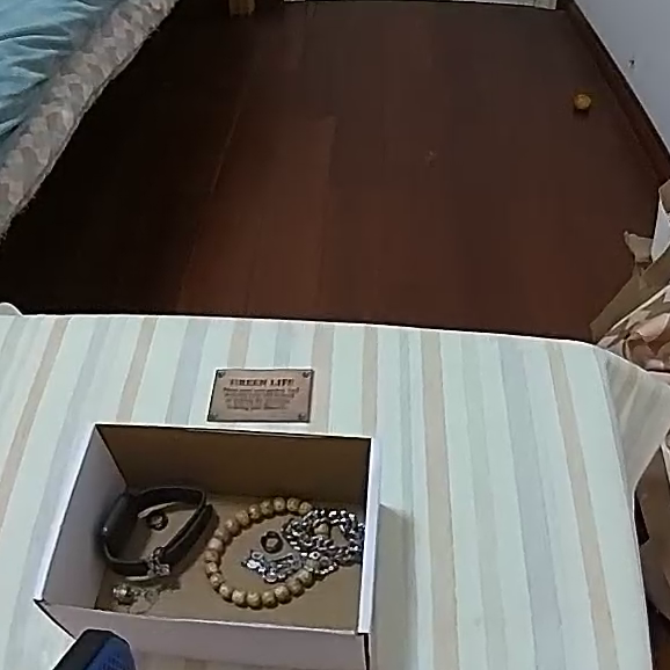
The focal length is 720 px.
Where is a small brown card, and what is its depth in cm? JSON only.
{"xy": [246, 395], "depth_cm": 50.7}
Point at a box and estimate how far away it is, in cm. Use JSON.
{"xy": [130, 448], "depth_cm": 41.7}
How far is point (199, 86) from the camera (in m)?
1.681
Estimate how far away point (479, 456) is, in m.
0.489
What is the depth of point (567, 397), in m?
0.526
